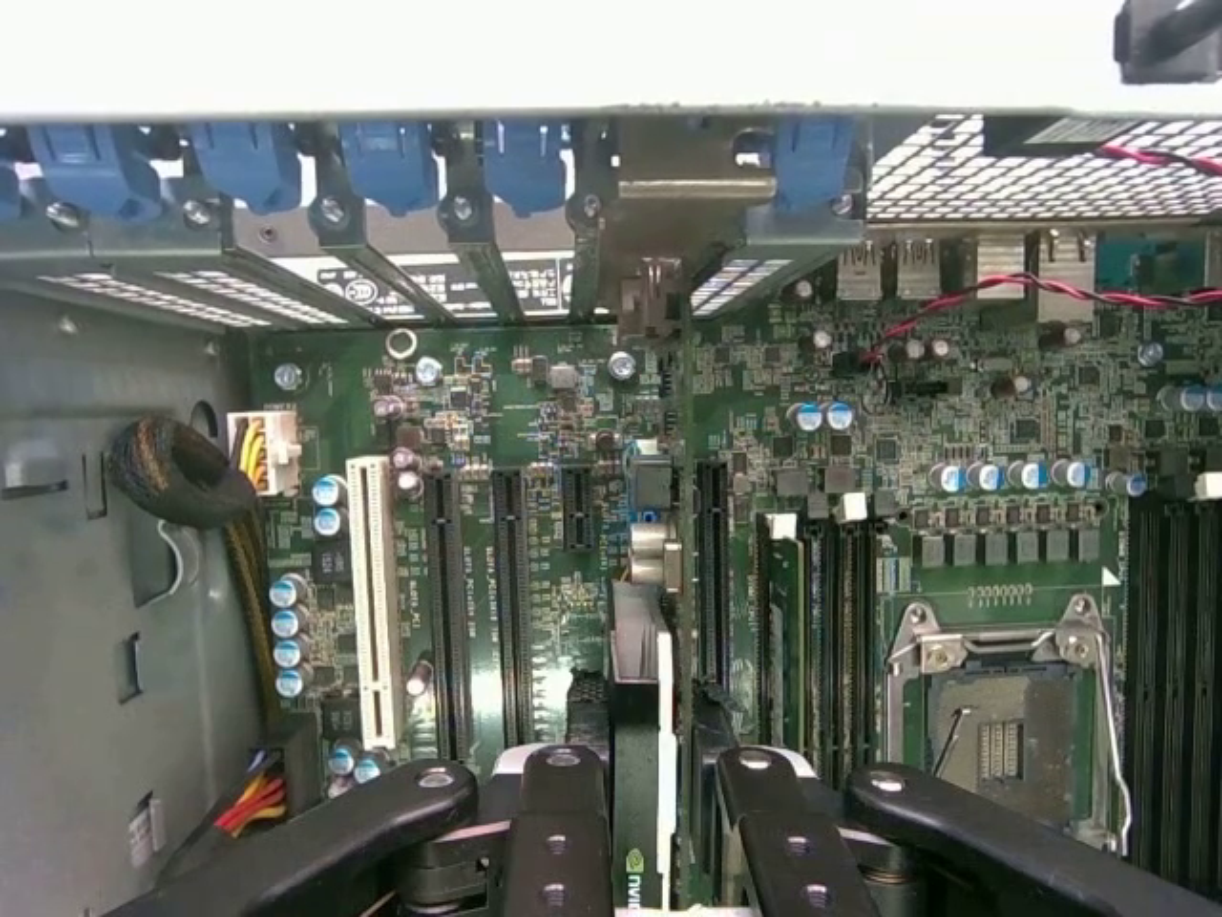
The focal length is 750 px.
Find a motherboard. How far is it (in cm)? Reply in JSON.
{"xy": [476, 430], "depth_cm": 22.9}
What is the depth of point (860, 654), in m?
0.24
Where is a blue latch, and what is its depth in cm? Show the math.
Position in the image: (392, 163)
Edges: (351, 172), (434, 160)
Size in pixels = √((434 − 351)² + (172 − 160)²) = 84 px
Physical size ≈ 1.2 cm
Depth = focal length × physical size / size in pixels = 750 × 1.2 / 84 = 10.7 cm
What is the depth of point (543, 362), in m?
0.23
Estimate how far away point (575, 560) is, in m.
0.23
